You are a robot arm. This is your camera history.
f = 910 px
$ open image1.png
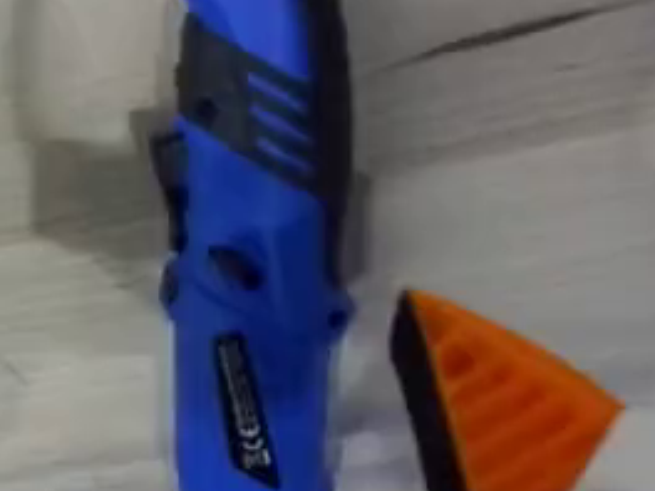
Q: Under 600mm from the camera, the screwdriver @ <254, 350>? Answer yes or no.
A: yes
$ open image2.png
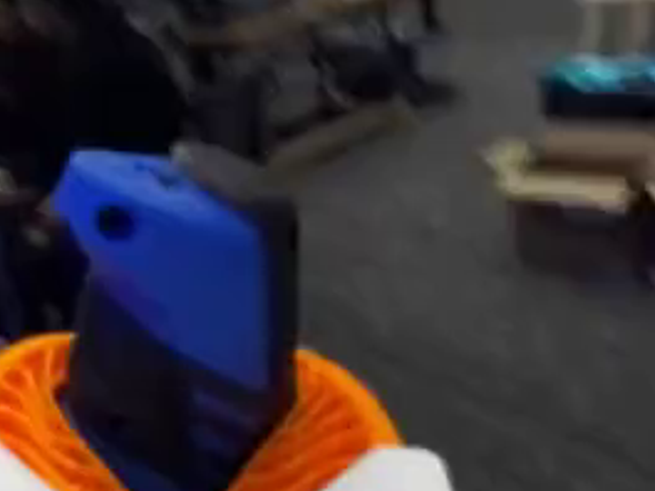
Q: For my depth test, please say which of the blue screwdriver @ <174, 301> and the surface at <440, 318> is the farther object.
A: the surface at <440, 318>
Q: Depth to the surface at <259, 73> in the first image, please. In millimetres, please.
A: around 233mm
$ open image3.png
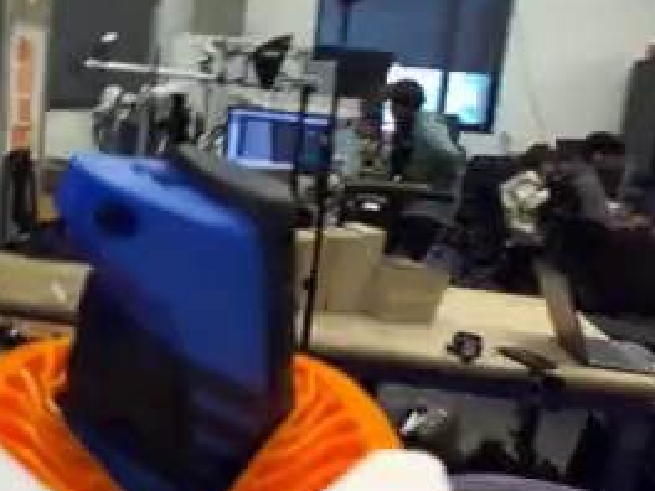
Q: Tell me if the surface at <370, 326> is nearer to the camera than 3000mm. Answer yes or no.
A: yes
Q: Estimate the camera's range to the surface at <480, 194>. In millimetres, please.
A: around 5829mm
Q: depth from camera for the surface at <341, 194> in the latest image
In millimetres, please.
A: around 3716mm
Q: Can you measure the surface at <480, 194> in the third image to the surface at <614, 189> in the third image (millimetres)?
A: around 744mm
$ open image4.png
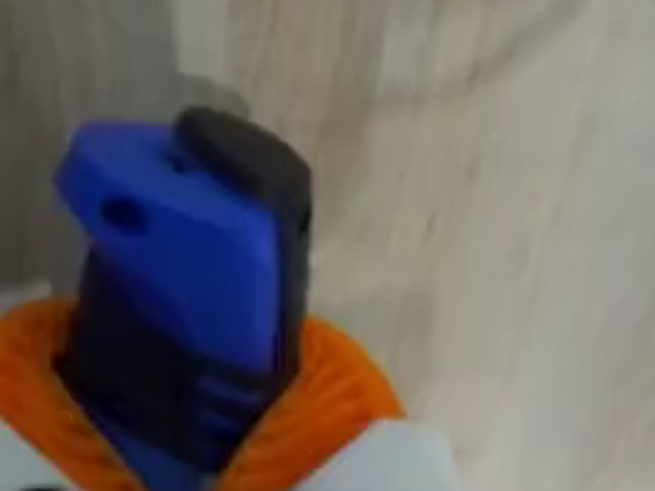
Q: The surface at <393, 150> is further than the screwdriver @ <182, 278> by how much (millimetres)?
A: around 63mm
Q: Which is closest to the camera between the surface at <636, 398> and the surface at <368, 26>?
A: the surface at <368, 26>
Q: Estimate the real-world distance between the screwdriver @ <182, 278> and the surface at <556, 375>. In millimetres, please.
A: around 159mm
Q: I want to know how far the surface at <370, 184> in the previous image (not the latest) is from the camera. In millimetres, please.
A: around 3778mm
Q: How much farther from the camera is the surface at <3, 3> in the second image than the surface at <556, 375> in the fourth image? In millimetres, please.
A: 1857mm
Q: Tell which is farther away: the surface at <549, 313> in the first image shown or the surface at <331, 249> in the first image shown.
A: the surface at <549, 313> in the first image shown
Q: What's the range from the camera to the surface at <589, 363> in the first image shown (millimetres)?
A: around 307mm
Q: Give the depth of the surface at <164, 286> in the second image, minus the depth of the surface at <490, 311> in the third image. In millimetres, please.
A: -2394mm
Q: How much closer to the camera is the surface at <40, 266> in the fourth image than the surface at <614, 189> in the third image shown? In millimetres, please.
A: 5305mm
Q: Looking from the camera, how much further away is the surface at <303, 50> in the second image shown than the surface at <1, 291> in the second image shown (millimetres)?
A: around 2692mm
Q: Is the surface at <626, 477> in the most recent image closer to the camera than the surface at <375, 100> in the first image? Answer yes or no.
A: no
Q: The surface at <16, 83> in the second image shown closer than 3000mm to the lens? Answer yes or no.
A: yes
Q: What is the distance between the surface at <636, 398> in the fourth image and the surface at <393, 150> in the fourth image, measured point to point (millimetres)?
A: around 133mm
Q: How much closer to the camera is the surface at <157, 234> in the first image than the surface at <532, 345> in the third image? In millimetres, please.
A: 1963mm
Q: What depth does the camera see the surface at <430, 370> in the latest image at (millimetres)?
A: around 265mm
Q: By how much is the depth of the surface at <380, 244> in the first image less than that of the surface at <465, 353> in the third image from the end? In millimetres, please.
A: 2738mm
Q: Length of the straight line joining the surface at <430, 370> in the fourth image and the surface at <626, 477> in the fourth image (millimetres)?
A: around 101mm
